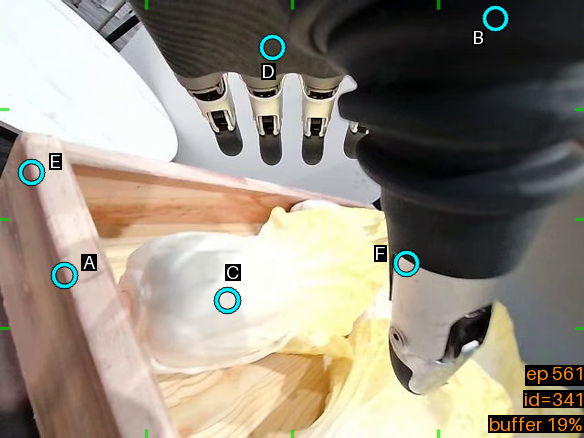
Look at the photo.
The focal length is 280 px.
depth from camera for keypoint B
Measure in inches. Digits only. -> 1.6
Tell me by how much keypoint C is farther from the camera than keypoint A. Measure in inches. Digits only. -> 1.4
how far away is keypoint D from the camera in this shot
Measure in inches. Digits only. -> 3.1
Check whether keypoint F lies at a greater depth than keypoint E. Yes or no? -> no
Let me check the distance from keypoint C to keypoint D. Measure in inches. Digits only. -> 4.1
